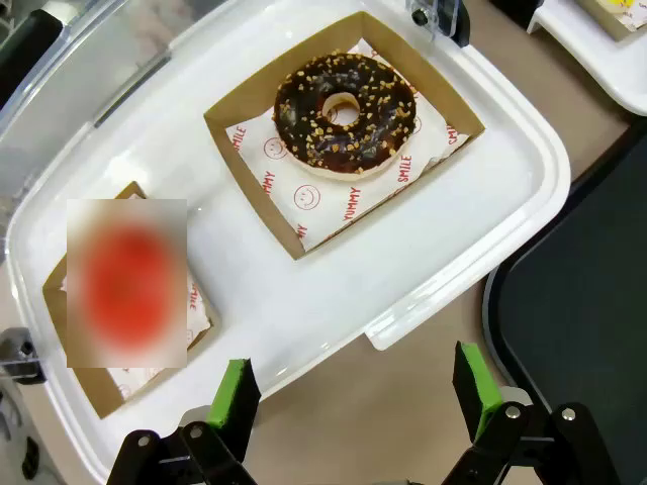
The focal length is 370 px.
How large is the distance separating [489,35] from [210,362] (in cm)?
34.5

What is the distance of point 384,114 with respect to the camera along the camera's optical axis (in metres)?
0.227

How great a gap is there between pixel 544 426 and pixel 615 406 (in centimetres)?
23.4

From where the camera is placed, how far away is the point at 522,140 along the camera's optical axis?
22.4 cm

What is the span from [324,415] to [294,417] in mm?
20

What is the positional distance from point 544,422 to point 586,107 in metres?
0.287

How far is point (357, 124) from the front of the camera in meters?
0.229

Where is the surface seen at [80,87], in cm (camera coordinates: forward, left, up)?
(23.0, 18.7, 13.0)

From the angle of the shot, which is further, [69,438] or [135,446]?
[69,438]

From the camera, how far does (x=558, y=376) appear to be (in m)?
0.219

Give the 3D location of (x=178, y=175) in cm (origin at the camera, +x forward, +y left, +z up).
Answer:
(26.1, 10.4, 5.7)

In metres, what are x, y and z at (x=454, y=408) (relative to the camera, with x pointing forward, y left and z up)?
(0.222, -0.095, -0.108)

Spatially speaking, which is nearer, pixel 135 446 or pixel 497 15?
pixel 135 446

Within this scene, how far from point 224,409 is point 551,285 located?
0.242 meters

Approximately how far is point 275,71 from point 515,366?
27.1 cm

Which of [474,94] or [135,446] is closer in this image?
[135,446]

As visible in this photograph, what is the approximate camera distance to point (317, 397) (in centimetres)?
22.8

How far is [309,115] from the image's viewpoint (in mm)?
233

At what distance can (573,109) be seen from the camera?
0.785 feet

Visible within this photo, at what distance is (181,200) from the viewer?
0.831 feet

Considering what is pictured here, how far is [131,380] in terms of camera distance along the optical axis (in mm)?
236
